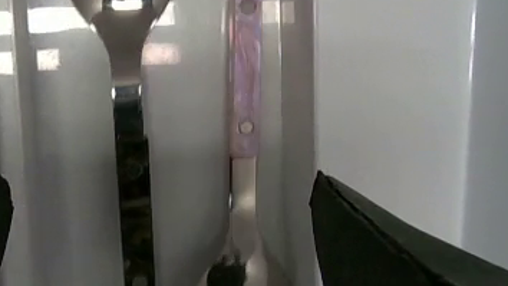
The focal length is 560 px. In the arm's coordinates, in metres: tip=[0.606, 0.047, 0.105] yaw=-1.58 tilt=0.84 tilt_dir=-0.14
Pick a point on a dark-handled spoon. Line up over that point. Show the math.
Dark-handled spoon: at (128, 131)
Spot straight below the gripper: (143, 158)
Gap right in the image ≈ -0.006 m
Gap up in the image ≈ 0.010 m
Image right, in the arm's axes = (cos(yaw), sin(yaw)) = (cos(-1.58), sin(-1.58)) = (-0.009, -1.000)
Image up, in the arm's axes = (-sin(yaw), cos(yaw)) = (1.000, -0.009)
Move = gap right * image right + gap up * image up = -0.006 * (-0.009, -1.000) + 0.010 * (1.000, -0.009) = (0.010, 0.006) m
New position = tip + move = (0.606, 0.047) + (0.010, 0.006) = (0.616, 0.053) m
Distance to move = sqrt(0.010^2 + 0.006^2) = 0.012 m
Already lined up (within 0.02 m)? 0.012 < 0.02, so yes
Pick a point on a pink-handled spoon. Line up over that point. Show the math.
Pink-handled spoon: at (243, 102)
Spot straight below the gripper: (143, 158)
Gap right in the image ≈ 0.040 m
Gap up in the image ≈ 0.021 m
Image right, in the arm's axes = (cos(yaw), sin(yaw)) = (cos(-1.58), sin(-1.58)) = (-0.009, -1.000)
Image up, in the arm's axes = (-sin(yaw), cos(yaw)) = (1.000, -0.009)
Move = gap right * image right + gap up * image up = 0.040 * (-0.009, -1.000) + 0.021 * (1.000, -0.009) = (0.021, -0.040) m
New position = tip + move = (0.606, 0.047) + (0.021, -0.040) = (0.627, 0.007) m
Distance to move = sqrt(0.021^2 + (-0.040)^2) = 0.045 m
Already lined up (within 0.02 m)? 0.045 >= 0.02, so no
